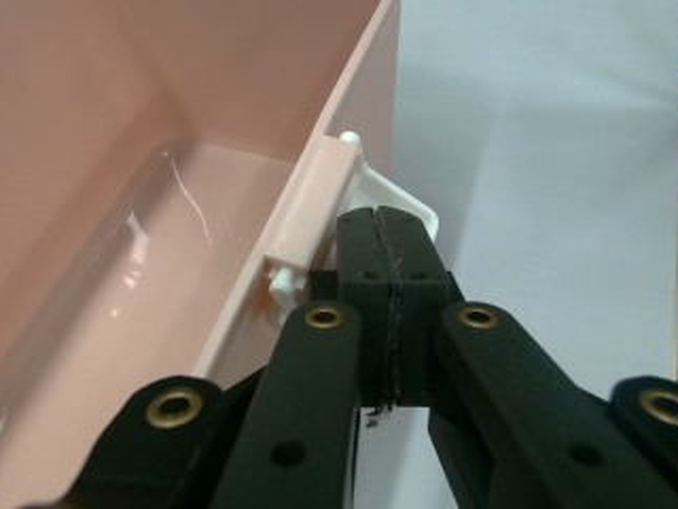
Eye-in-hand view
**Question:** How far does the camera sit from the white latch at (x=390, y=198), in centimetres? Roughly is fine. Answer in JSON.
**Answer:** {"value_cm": 10}

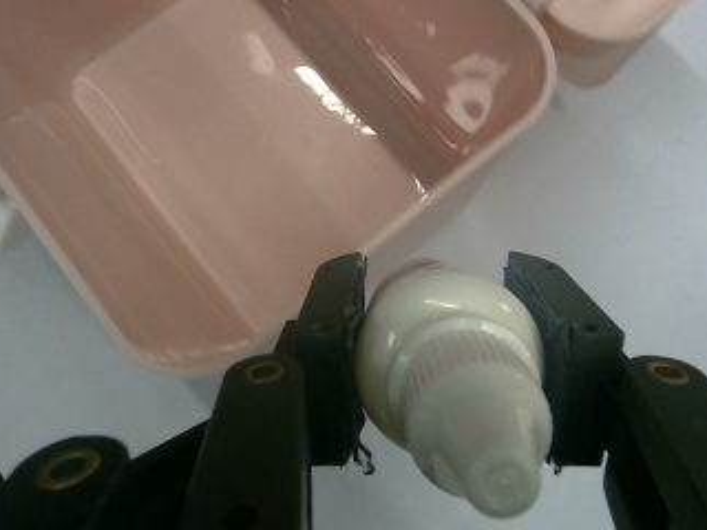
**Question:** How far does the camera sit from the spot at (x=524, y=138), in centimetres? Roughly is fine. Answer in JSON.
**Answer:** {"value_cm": 27}

